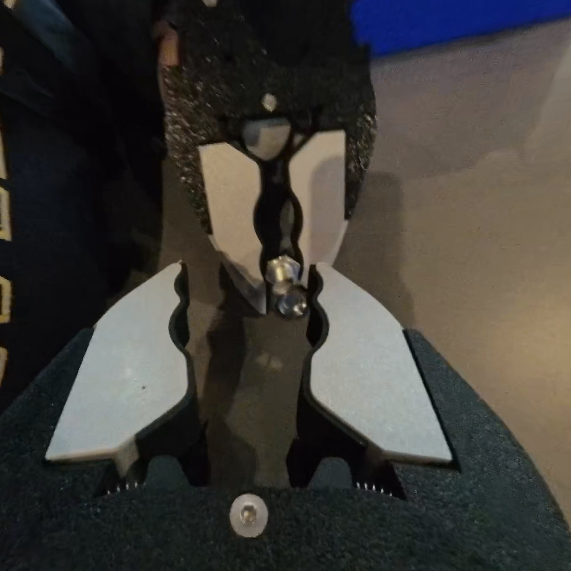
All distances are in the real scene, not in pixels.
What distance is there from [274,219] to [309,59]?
94 millimetres

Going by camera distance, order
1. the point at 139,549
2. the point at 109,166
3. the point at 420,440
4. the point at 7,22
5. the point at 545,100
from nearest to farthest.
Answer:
the point at 139,549 → the point at 420,440 → the point at 7,22 → the point at 109,166 → the point at 545,100

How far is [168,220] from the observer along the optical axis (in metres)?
0.219

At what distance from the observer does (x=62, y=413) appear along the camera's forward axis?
0.061 meters

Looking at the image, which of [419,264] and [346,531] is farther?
[419,264]

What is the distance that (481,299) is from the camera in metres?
0.199

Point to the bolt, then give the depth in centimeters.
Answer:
(278, 271), 15.9 centimeters

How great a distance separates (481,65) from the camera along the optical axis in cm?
26.4

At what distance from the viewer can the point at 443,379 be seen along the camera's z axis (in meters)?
0.079

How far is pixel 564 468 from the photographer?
0.168m

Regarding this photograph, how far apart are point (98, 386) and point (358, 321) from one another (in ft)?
0.229

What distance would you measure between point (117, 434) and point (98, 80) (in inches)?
7.65

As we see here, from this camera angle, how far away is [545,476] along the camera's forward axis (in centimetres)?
16.7

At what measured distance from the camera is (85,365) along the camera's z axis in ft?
0.239

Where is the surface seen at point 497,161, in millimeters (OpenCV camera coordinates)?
(138, -82, 234)

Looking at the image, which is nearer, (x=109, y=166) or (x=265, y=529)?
(x=265, y=529)

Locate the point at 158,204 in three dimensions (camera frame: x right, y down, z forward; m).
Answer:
(-0.092, -0.058, 0.223)

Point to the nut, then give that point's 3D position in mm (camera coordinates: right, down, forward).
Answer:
(293, 302), at (3, 9, 166)

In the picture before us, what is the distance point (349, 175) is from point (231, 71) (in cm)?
6.9
